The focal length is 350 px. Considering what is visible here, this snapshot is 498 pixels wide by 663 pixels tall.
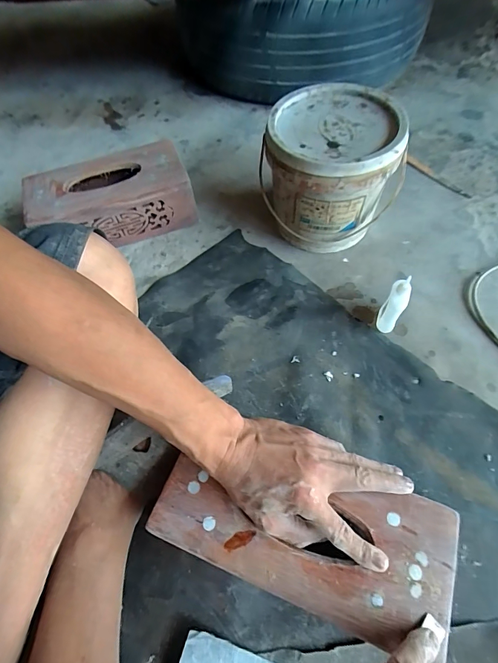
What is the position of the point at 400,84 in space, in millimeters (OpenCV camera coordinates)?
(353, -576, 818)

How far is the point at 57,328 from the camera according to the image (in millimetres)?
232

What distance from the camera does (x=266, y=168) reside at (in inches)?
25.35

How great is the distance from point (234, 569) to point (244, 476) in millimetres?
83

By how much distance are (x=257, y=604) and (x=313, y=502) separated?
0.565 feet

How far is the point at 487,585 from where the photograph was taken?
36.2cm

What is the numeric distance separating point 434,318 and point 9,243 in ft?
1.709

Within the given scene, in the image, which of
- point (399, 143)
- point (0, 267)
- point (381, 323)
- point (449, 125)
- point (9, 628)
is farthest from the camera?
point (449, 125)

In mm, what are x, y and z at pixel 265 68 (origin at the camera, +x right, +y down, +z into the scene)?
(35, -559, 744)

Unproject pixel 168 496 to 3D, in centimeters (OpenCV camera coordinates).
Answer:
(-7.7, 15.8, 33.4)

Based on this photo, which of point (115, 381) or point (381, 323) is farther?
point (381, 323)

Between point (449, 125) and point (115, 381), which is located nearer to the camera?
point (115, 381)

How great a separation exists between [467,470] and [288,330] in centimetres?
27.9

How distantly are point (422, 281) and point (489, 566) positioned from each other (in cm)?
37.3

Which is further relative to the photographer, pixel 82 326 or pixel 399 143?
pixel 399 143

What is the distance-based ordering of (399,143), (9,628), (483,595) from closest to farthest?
(9,628)
(483,595)
(399,143)

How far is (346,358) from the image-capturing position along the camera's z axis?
0.491 m

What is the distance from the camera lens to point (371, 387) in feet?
1.560

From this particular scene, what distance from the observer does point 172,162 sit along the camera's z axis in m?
0.581

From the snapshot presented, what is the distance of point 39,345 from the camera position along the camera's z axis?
0.231 meters

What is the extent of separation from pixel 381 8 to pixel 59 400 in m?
0.829

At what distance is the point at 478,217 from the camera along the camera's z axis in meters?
0.612

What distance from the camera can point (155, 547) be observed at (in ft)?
1.278
